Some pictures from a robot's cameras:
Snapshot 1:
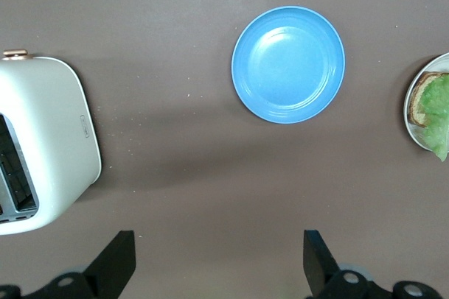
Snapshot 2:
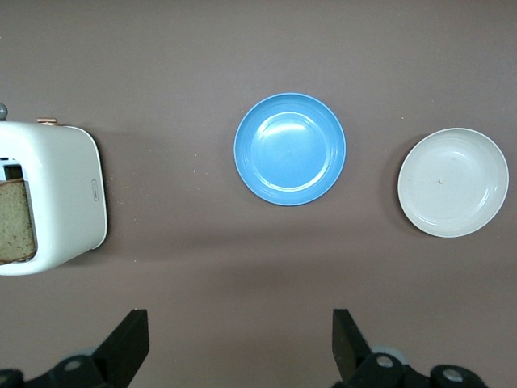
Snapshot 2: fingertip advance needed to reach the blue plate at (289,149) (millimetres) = 417
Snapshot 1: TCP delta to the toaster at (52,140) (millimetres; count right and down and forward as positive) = [-233, -28, 209]
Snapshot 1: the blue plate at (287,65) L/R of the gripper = right
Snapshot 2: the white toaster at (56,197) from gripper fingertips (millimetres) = 414
